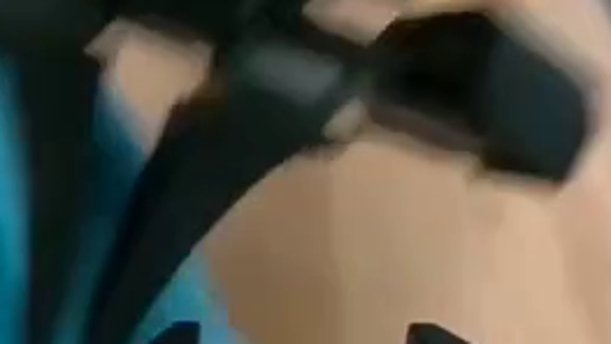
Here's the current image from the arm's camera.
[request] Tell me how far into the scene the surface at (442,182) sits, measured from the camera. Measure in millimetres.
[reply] about 279 mm
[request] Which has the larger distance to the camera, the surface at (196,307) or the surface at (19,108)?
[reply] the surface at (196,307)
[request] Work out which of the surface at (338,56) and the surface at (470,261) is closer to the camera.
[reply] the surface at (338,56)
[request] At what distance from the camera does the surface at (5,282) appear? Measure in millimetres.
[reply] about 179 mm
